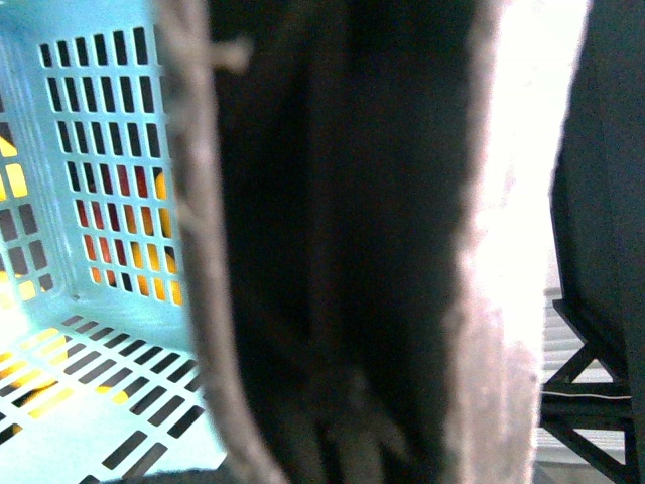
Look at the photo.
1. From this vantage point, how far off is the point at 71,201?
29.2 centimeters or so.
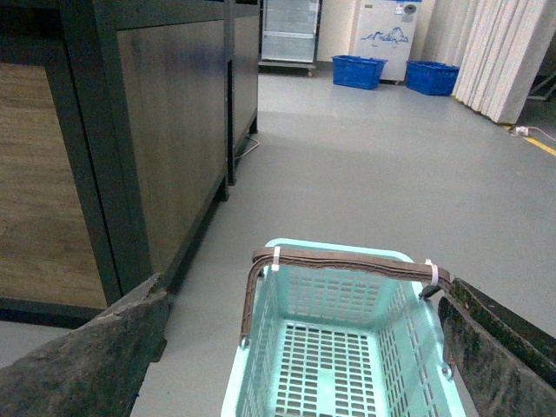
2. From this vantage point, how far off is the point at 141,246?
57.6 centimeters or so.
